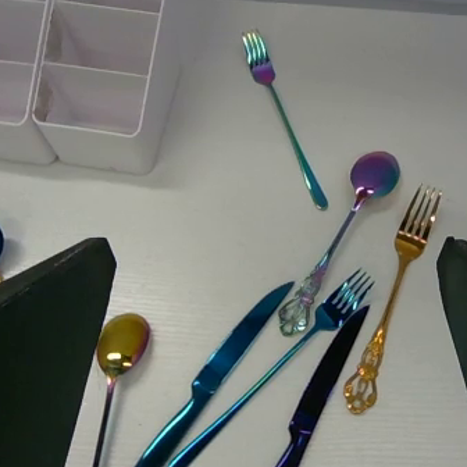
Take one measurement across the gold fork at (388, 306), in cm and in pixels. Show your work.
True size ≈ 21.4 cm
Edges: (353, 413), (429, 187)
Apparent size = sqrt((429 - 353)^2 + (413 - 187)^2) = 238 px
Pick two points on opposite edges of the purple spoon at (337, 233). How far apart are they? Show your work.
True size ≈ 19.0 cm
Edges: (280, 326), (388, 153)
Apparent size = sqrt((388 - 280)^2 + (326 - 153)^2) = 204 px
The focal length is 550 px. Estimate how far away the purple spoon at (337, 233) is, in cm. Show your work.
Distance from the camera = focal length * true size / apparent size = 550 * 19.0 / 204 = 51.2 cm
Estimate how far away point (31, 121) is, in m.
0.46
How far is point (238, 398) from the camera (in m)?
0.42
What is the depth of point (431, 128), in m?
0.55
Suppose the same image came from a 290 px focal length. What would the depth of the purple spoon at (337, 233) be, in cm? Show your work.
Distance from the camera = focal length * true size / apparent size = 290 * 19.0 / 204 = 27.0 cm
